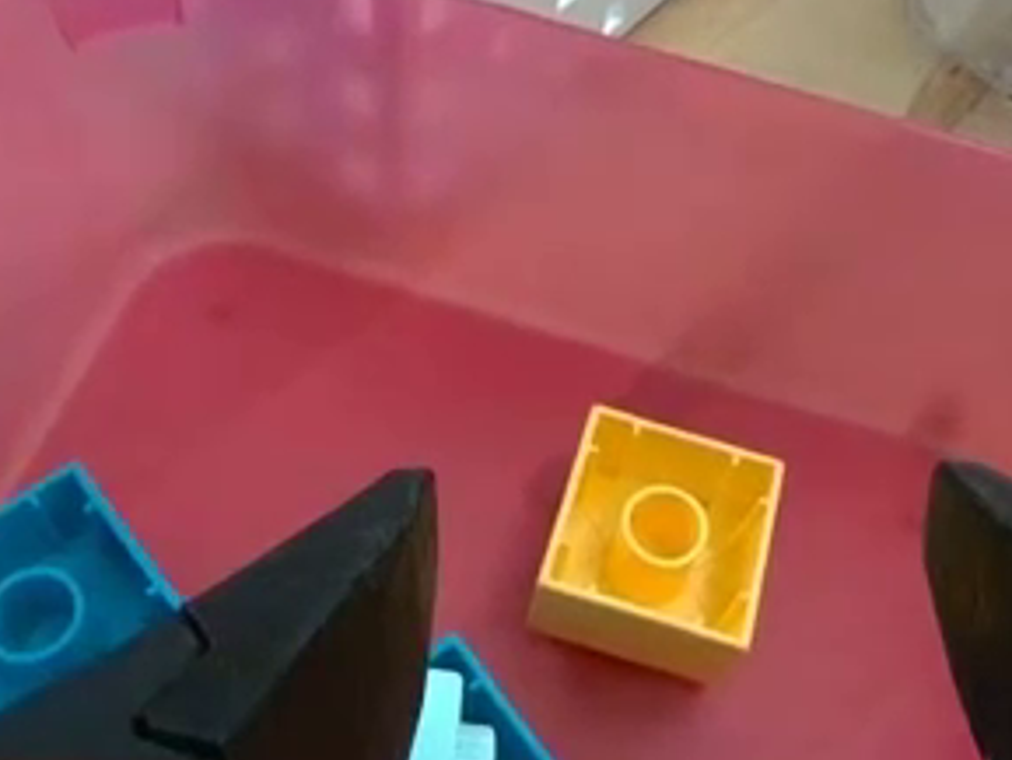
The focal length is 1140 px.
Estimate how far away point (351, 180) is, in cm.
20.3
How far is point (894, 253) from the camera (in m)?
0.184
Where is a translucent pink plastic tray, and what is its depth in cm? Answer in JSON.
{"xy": [271, 218], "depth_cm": 21.5}
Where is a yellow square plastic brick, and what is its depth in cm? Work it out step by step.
Position in the image: (653, 569)
Edge pixels: (629, 657), (696, 436)
Span in pixels = √((696 − 629)² + (657 − 436)²) = 231 px
Physical span ≈ 3.5 cm
Depth = focal length × physical span ÷ span in pixels = 1140 × 3.5 ÷ 231 = 17.3 cm
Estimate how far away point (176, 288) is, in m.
0.210
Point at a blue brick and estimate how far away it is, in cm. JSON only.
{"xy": [29, 597], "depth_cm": 15.7}
